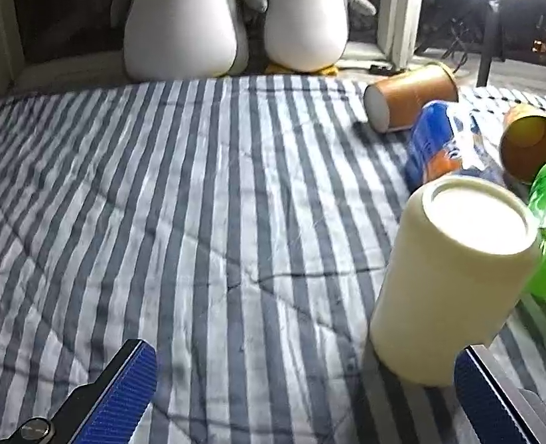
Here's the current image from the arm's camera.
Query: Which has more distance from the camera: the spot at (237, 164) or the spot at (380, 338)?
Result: the spot at (237, 164)
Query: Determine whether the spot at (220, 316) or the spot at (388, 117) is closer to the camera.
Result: the spot at (220, 316)
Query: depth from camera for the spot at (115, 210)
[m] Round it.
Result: around 0.33 m
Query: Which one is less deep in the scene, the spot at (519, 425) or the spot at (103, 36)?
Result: the spot at (519, 425)
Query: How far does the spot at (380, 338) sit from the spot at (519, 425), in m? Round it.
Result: around 0.15 m
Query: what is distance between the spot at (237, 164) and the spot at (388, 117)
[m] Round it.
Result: around 0.16 m
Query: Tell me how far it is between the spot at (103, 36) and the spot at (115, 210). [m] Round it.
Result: around 0.46 m
